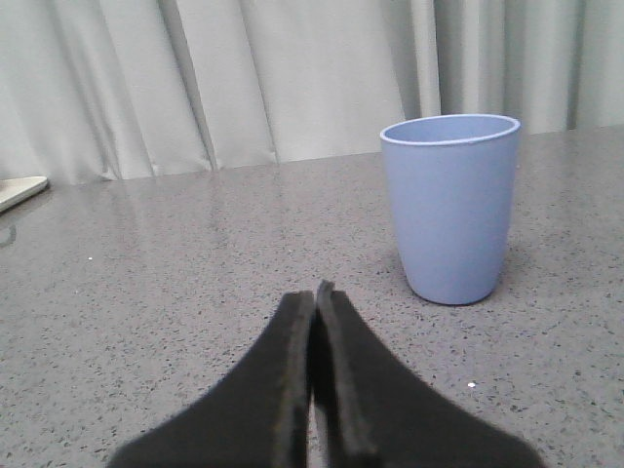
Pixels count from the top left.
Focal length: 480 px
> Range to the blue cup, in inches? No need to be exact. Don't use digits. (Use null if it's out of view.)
ten inches
